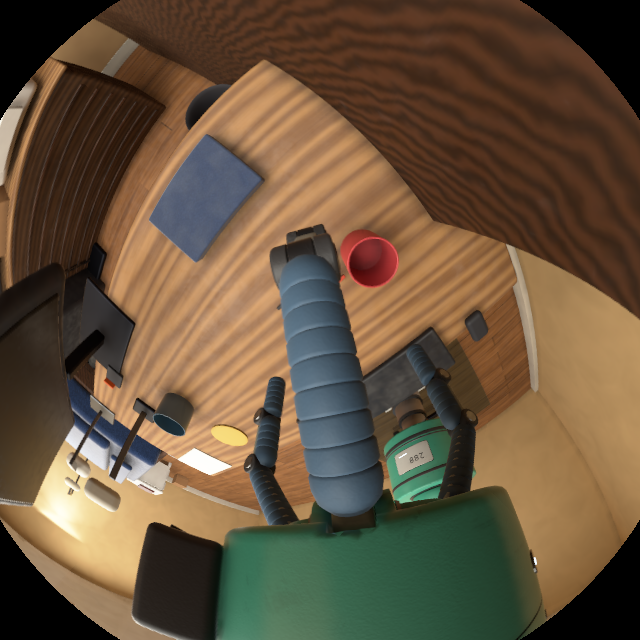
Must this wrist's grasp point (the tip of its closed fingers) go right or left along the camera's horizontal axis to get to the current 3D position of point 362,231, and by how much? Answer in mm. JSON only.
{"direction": "right", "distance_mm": 67}

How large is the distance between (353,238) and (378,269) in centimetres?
9.0

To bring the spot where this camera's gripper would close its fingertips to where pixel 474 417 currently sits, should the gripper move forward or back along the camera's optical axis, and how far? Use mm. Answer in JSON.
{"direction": "back", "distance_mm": 64}

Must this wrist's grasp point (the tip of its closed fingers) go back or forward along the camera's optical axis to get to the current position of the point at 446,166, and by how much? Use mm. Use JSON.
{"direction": "forward", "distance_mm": 41}

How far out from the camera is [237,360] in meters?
0.59

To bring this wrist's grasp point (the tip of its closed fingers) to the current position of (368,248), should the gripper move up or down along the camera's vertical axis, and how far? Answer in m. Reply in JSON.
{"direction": "up", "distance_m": 0.158}

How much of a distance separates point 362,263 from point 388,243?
0.12 metres

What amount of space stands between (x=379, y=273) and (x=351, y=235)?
0.296 feet

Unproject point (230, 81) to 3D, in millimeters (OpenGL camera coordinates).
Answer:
(-356, 948, -490)

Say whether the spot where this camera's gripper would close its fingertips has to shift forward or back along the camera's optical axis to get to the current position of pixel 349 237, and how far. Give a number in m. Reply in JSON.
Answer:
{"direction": "forward", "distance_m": 0.233}

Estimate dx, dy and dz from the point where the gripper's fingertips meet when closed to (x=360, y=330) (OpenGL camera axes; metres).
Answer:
(0.086, -0.015, -0.374)

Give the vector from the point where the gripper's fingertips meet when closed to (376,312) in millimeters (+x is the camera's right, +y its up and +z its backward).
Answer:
(120, 28, -350)

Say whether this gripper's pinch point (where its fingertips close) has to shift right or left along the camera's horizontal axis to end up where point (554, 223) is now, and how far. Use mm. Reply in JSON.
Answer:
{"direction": "right", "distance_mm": 201}

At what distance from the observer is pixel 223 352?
0.57m

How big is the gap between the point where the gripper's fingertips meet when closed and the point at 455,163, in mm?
251

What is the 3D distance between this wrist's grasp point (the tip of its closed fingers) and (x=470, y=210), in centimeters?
27.5

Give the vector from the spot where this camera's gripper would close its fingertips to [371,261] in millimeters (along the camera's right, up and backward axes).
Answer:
(96, 134, -284)

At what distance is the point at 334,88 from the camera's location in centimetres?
22.7

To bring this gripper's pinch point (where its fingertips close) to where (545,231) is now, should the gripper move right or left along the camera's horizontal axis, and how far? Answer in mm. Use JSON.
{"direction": "right", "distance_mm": 210}

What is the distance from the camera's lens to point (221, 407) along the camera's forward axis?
691 millimetres
